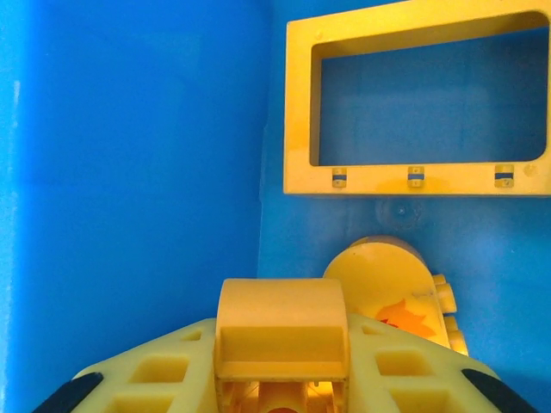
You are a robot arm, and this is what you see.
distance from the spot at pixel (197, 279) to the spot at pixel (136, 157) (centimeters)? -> 4.7
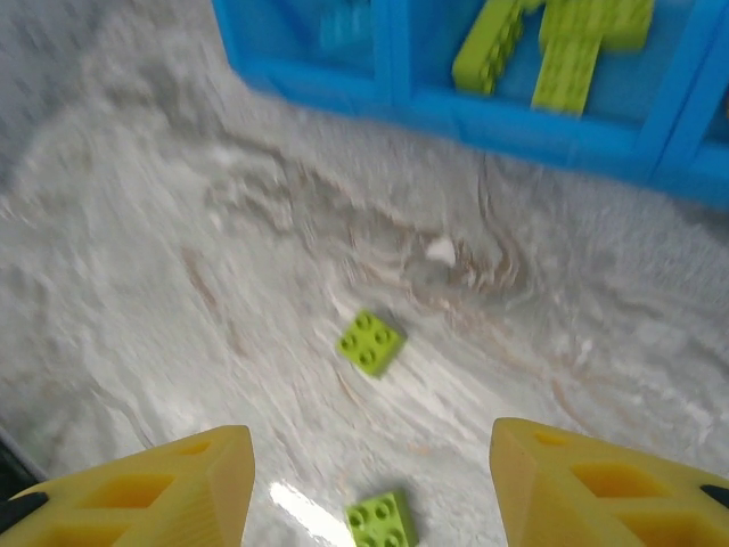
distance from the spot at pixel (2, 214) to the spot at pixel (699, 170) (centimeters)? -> 64.8
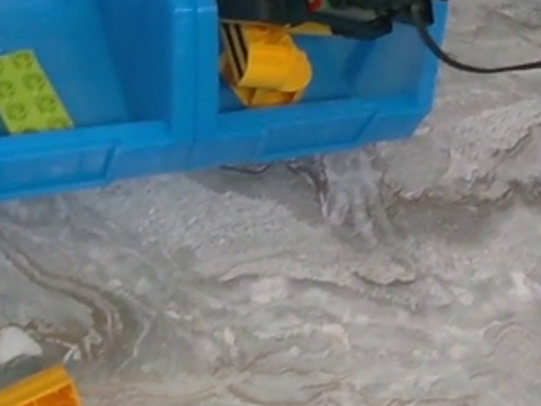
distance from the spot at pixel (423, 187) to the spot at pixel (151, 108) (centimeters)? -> 18.9
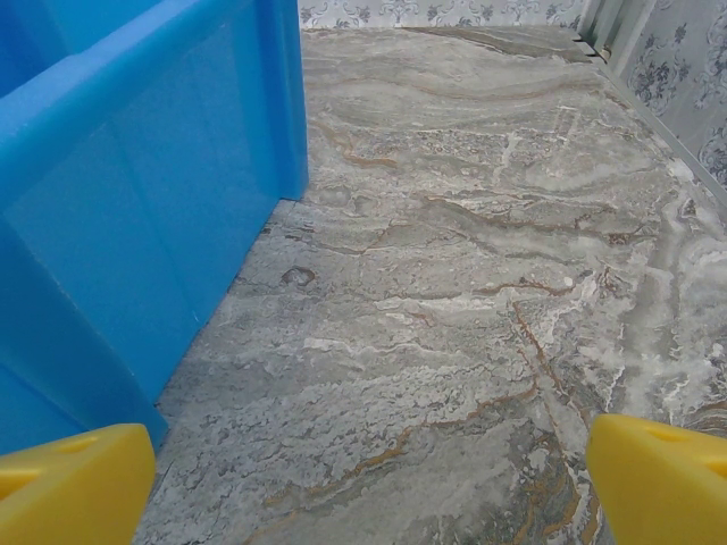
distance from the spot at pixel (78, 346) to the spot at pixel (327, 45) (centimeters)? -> 31.4
